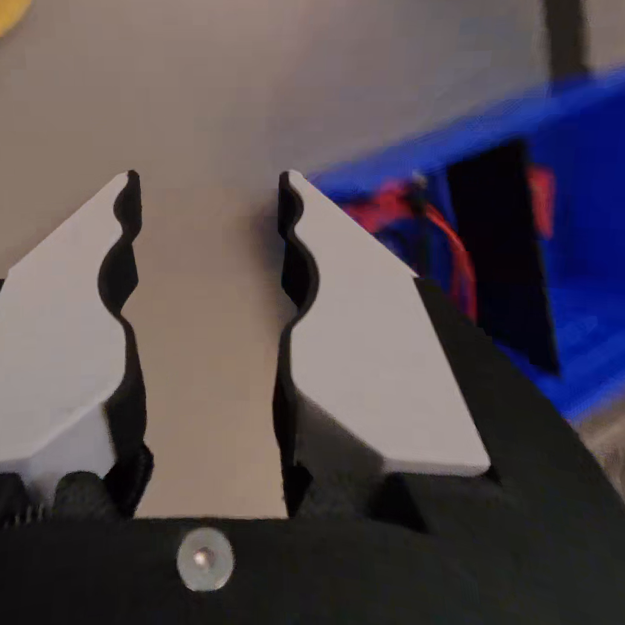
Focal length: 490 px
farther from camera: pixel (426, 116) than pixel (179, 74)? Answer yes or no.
yes

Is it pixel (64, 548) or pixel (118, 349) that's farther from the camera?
pixel (118, 349)

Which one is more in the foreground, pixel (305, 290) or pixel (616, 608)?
pixel (616, 608)

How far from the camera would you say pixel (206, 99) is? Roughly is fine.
11 inches

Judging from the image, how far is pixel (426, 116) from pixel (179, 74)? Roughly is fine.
8 inches

